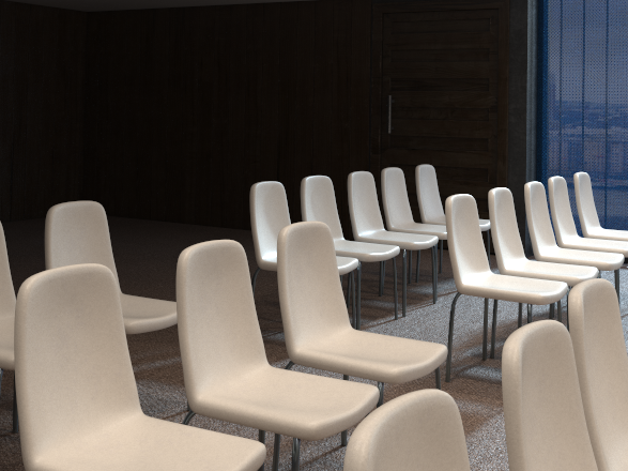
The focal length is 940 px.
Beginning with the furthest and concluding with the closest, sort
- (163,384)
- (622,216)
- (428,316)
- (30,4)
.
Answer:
(30,4) → (622,216) → (428,316) → (163,384)

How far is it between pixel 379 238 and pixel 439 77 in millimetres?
3001

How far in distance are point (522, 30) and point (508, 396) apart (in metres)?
7.23

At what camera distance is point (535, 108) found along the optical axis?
884 cm

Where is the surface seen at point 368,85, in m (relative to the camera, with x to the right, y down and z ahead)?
(0.55, -1.50, 9.35)

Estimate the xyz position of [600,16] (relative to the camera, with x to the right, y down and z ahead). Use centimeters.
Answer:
(260, -197, 842)

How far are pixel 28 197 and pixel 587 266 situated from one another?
22.9ft

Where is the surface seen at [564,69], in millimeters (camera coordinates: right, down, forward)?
(2305, -1526, 8606)

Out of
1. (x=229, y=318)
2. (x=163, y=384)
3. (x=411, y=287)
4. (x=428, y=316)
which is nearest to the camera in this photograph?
(x=229, y=318)

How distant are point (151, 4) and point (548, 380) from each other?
29.3 ft

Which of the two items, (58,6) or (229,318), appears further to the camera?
(58,6)

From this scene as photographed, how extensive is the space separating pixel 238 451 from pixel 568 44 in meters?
6.99

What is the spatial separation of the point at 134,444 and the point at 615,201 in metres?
6.84

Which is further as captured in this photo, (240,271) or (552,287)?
(552,287)

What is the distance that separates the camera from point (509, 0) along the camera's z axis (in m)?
8.57

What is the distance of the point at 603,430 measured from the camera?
251cm

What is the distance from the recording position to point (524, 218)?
8.76 meters

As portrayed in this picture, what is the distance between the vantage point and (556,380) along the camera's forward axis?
2.09m

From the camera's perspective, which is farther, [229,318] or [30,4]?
[30,4]

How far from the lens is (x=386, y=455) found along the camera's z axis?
143 cm

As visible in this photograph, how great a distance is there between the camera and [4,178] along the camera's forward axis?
10.3 metres

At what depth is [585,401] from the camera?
234 centimetres

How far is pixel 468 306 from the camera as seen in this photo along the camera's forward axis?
6.63 m
